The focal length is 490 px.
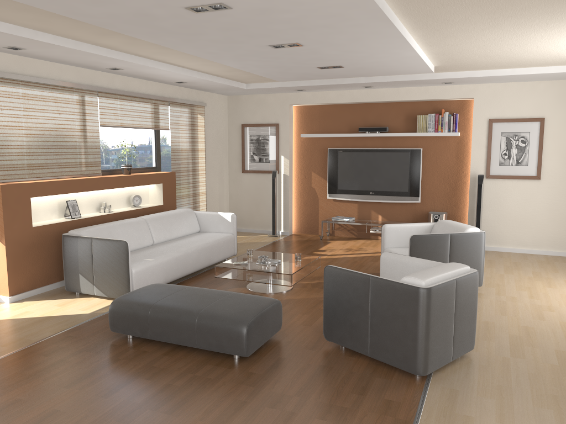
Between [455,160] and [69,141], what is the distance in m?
5.63

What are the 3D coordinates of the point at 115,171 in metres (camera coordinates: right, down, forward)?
(-2.30, -0.56, 6.73)

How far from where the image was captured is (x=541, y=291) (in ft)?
17.7

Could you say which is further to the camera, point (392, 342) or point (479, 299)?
point (479, 299)

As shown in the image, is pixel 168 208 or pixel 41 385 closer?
pixel 41 385

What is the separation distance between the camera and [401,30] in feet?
13.3

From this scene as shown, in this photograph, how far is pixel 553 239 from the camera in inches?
282

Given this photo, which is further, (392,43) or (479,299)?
(479,299)

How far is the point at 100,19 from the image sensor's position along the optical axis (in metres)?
3.62

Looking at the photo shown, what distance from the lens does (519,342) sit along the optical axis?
3985mm

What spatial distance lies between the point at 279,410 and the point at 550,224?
5.85 metres

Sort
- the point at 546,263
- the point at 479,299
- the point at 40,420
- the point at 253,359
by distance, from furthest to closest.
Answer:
the point at 546,263 > the point at 479,299 > the point at 253,359 > the point at 40,420

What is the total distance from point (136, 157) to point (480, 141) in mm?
5130

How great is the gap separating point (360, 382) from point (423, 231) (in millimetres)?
3036

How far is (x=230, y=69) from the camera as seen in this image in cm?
650

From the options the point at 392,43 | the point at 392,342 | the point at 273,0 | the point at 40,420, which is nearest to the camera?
the point at 40,420

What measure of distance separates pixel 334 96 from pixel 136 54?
3712 millimetres

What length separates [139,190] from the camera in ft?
23.3

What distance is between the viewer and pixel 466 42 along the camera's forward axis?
15.8ft

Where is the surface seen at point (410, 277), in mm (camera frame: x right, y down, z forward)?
(866, 449, 3331)

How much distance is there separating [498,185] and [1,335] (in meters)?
6.63

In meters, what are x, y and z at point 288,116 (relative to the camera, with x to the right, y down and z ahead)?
(0.09, -1.68, 8.56)

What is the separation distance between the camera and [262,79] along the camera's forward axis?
24.2 ft
